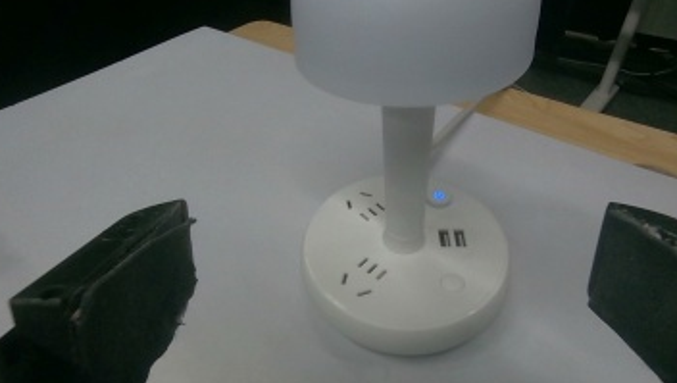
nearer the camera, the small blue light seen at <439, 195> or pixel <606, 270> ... pixel <606, 270>
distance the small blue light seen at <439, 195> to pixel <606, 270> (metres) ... 0.179
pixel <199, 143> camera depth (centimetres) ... 37.3
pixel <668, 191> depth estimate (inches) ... 11.5
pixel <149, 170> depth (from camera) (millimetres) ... 349
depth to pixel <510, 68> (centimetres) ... 12.9
